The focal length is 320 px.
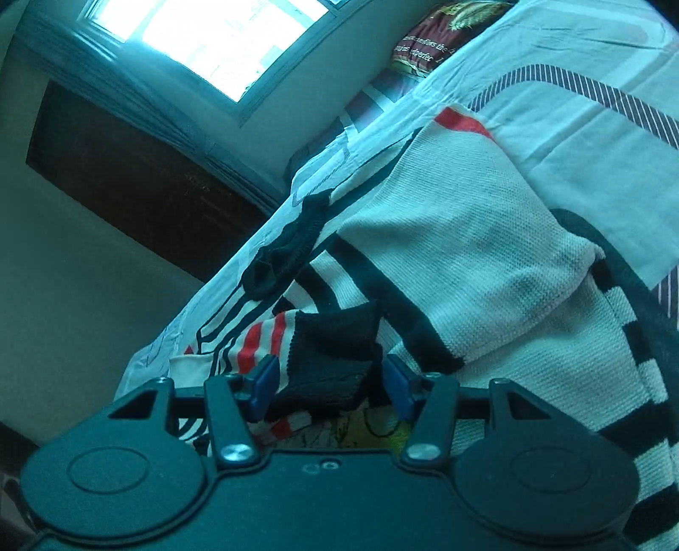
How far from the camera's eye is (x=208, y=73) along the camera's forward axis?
148.9cm

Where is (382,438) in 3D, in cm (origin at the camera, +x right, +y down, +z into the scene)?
(2.4, 7.5, 14.8)

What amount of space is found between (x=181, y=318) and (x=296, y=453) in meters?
0.629

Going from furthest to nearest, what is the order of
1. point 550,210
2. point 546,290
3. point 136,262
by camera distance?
point 136,262 → point 550,210 → point 546,290

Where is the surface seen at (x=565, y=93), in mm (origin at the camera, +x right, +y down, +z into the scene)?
(179, -155, 162)

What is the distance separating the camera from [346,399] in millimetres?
147

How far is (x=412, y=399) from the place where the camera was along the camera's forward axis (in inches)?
3.60

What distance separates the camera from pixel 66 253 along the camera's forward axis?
5.471ft

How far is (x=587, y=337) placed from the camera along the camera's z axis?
10.2 cm

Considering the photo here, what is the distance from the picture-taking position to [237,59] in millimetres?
1469

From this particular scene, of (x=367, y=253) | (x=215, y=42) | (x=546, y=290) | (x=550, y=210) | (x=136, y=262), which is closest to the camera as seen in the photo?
(x=546, y=290)

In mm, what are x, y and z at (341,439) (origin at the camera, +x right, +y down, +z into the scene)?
(3, 75, 149)

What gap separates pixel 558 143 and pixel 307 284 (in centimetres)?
23.1

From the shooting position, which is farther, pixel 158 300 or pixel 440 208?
pixel 158 300

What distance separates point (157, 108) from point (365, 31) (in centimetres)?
124.7

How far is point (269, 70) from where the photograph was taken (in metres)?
1.463

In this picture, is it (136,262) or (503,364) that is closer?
(503,364)

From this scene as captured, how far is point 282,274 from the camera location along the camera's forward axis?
0.334 meters

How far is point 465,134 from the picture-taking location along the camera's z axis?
0.677 feet

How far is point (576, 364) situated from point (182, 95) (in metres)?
2.072

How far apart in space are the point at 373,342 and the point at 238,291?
270 millimetres

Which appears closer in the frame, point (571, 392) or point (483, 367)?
point (571, 392)

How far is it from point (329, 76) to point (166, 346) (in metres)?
1.641
